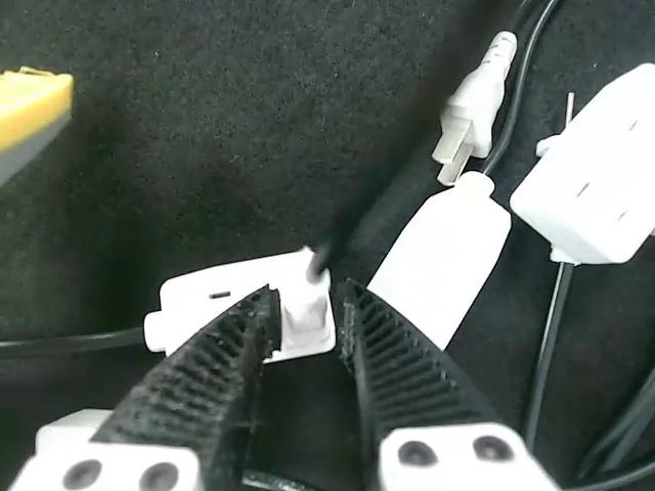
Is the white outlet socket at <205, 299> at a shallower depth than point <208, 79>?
yes
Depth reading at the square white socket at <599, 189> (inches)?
4.7
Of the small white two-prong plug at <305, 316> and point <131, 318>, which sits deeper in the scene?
point <131, 318>
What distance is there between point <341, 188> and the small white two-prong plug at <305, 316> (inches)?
1.8
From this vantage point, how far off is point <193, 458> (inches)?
2.9
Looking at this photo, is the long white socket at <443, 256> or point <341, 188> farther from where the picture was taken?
point <341, 188>
